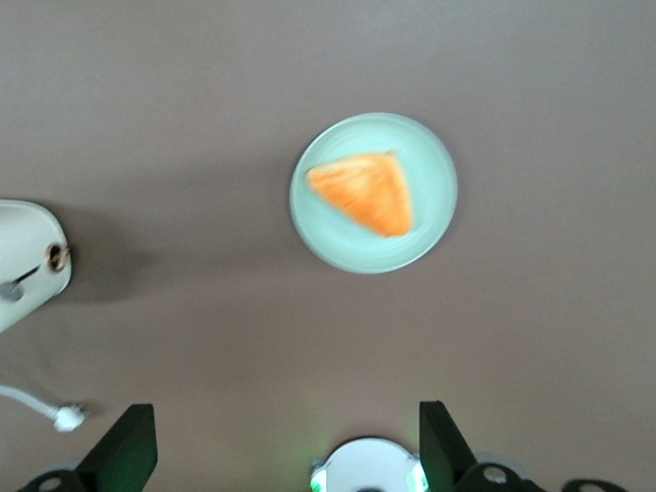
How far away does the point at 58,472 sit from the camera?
9.6cm

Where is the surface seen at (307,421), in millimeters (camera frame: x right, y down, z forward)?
(-33, 276, 705)

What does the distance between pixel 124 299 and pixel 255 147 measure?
0.295 metres

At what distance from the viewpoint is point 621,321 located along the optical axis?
63.3cm

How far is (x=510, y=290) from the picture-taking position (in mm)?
621

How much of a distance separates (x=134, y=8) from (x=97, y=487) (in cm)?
55.2

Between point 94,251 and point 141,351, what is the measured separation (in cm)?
16.6

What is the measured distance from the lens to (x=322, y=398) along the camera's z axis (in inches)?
27.10

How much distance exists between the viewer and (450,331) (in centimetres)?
64.5

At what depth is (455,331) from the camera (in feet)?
2.115

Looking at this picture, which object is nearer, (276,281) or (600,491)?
(600,491)

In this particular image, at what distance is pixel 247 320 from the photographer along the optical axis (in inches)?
25.39

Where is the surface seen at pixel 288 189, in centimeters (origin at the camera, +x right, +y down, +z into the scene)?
(-5.1, -7.3, 57.8)

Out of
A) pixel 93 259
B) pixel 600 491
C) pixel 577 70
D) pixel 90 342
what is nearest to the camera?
pixel 600 491

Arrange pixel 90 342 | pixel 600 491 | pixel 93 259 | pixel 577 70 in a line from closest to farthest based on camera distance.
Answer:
pixel 600 491 → pixel 577 70 → pixel 93 259 → pixel 90 342

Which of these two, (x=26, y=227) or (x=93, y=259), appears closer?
(x=26, y=227)

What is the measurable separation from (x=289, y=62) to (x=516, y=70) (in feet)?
0.873

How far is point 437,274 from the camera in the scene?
61.4 cm

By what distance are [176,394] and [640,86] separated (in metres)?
0.752

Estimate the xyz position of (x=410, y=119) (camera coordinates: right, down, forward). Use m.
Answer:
(0.100, -0.153, 0.545)

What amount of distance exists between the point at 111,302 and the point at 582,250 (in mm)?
656

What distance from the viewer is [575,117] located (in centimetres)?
54.1
